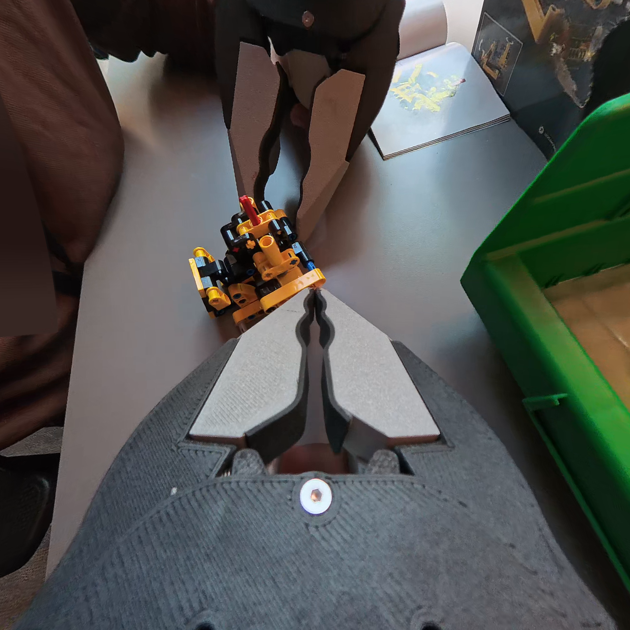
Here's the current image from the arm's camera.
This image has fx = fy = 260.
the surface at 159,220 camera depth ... 24 cm
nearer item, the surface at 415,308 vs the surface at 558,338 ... the surface at 558,338
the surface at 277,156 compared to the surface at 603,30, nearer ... the surface at 603,30
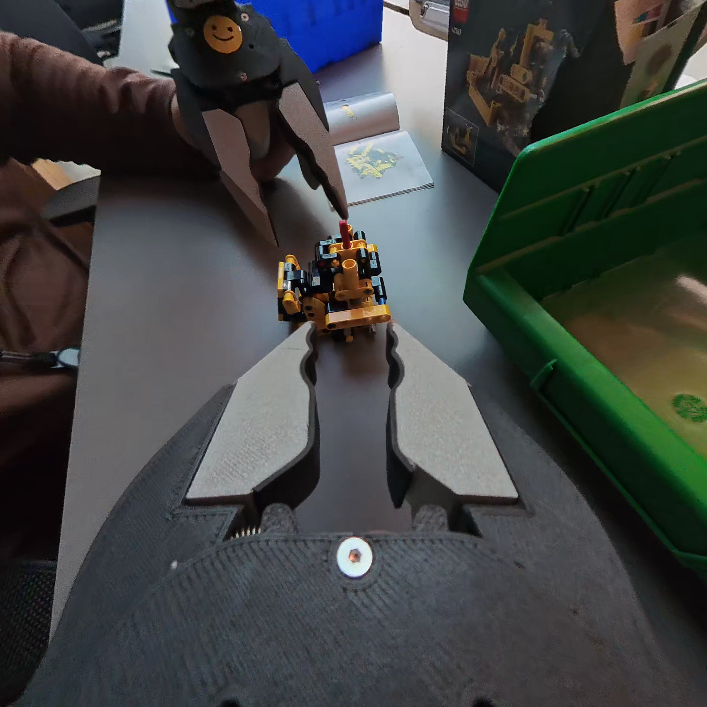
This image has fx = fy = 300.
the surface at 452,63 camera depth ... 25 cm
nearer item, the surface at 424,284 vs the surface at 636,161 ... the surface at 636,161
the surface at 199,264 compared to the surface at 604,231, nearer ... the surface at 604,231
